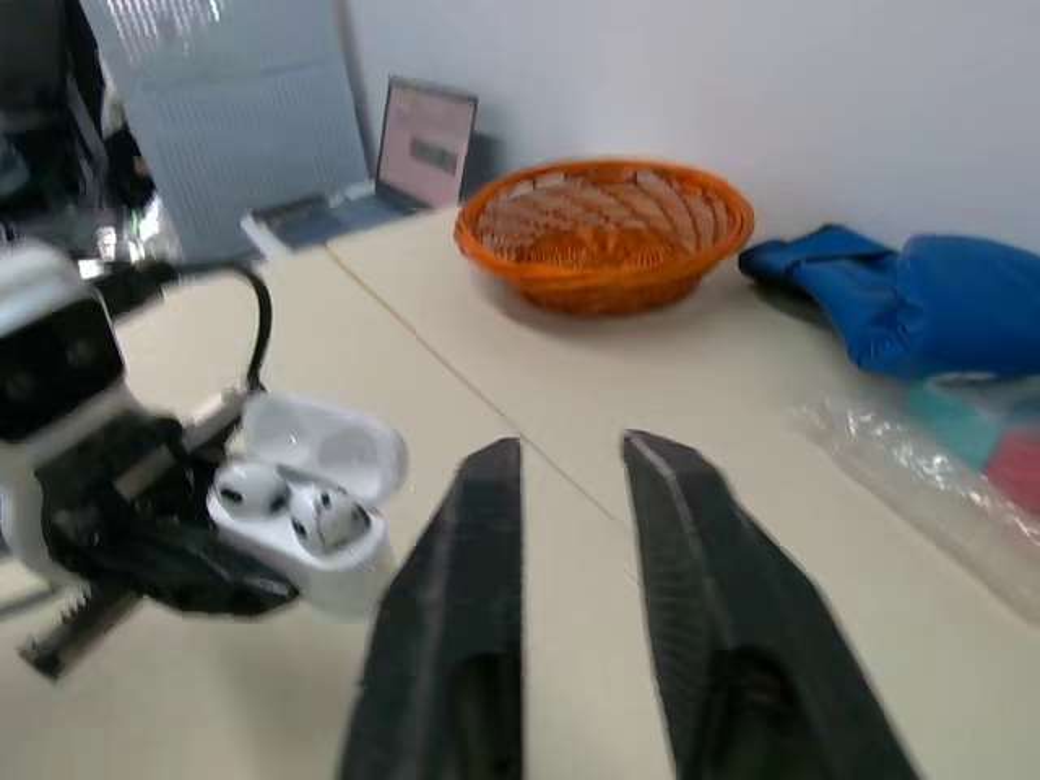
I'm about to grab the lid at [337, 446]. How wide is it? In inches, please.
0.9 in
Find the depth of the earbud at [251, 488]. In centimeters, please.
18.7 cm
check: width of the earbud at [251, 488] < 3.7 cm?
Yep
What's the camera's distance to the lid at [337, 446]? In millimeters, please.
192 mm
